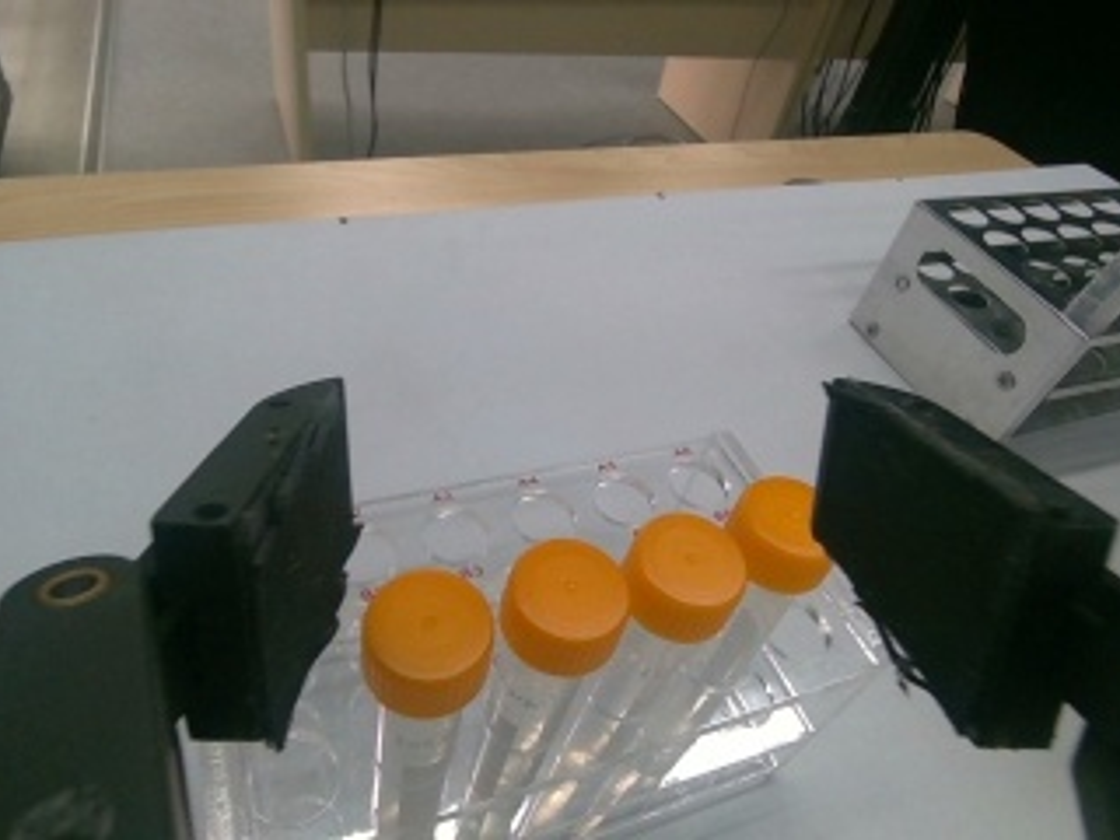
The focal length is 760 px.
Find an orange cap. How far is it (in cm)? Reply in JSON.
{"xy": [428, 621], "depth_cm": 11.7}
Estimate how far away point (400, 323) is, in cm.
35.7
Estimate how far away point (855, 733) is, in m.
0.242
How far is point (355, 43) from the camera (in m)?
1.416
